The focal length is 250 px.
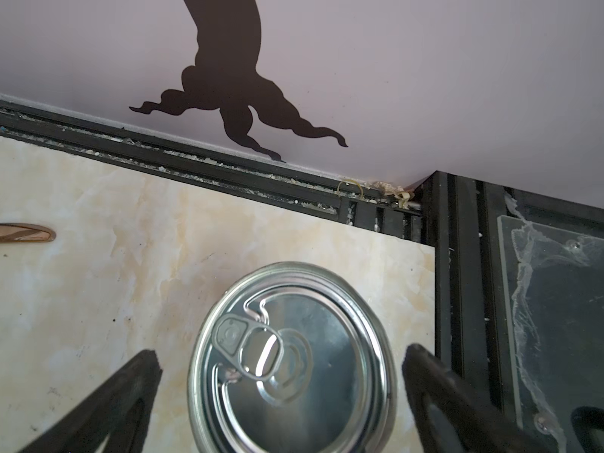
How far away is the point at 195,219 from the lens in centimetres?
23.8

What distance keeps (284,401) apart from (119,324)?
0.565 ft

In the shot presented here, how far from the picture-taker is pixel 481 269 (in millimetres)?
257

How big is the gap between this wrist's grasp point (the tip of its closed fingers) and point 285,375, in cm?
1.9

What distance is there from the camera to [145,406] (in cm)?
8.4

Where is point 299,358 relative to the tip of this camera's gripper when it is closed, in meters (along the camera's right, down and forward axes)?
(0.008, 0.007, 0.016)

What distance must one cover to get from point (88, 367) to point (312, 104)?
0.908ft

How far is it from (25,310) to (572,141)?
0.473m

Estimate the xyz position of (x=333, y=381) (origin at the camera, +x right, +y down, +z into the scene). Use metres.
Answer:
(0.012, 0.060, 0.111)

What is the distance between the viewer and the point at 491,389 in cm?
22.3

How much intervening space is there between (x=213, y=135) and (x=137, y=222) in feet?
0.429

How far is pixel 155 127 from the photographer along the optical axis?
303mm

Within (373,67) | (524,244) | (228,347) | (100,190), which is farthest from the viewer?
(524,244)

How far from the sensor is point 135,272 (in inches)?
8.47

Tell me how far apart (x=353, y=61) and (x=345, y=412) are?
205 mm

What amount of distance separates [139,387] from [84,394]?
0.168 m

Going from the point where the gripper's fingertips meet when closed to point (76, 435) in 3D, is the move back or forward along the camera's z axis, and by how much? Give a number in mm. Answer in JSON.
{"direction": "back", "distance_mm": 40}

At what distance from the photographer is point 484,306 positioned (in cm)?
24.6

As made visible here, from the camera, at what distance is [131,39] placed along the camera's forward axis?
0.200m

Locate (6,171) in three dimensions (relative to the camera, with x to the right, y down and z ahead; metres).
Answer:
(-0.298, -0.051, 0.228)

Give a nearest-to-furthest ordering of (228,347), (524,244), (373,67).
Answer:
(228,347) → (373,67) → (524,244)

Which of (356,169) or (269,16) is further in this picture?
(356,169)

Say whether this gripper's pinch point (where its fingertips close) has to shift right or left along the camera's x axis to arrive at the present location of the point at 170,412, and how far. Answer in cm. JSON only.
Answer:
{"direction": "left", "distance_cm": 8.9}

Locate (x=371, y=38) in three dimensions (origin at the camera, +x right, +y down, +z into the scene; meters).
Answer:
(0.047, -0.121, 0.174)

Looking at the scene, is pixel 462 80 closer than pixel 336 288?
No

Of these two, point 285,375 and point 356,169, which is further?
point 356,169

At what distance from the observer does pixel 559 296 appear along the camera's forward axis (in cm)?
25.2
